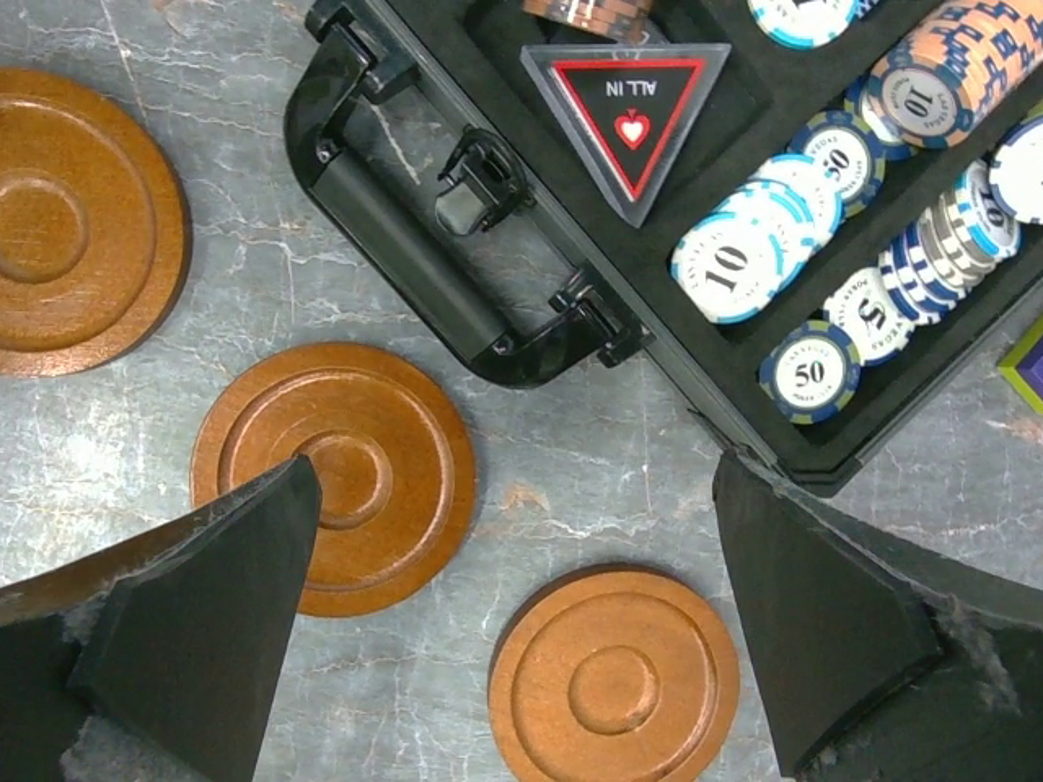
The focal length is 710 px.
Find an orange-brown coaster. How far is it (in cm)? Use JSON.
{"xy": [20, 227], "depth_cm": 25.7}
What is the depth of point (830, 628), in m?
0.096
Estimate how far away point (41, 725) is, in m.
0.064
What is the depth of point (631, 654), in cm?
30.3
